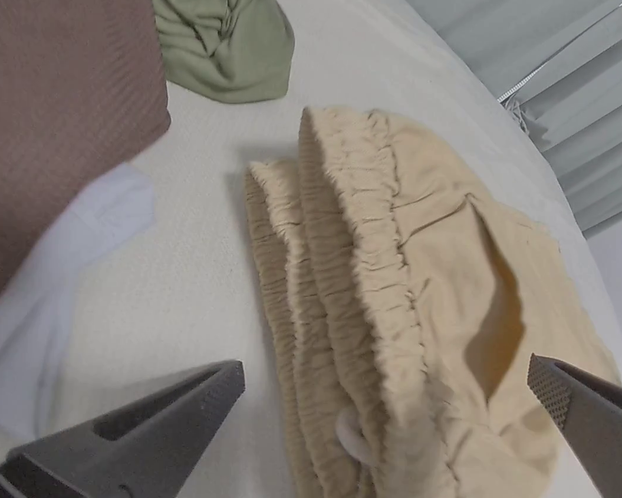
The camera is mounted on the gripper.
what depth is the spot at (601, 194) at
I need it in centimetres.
Somewhere near 124.6 cm.
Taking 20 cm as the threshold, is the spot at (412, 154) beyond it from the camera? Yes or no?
no
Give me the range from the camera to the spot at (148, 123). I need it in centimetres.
The camera is 10.1 cm from the spot at (148, 123).
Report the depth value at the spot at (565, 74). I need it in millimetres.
The depth is 843 mm.
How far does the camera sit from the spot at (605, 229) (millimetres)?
Maybe 1459 mm.
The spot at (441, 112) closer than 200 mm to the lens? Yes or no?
no
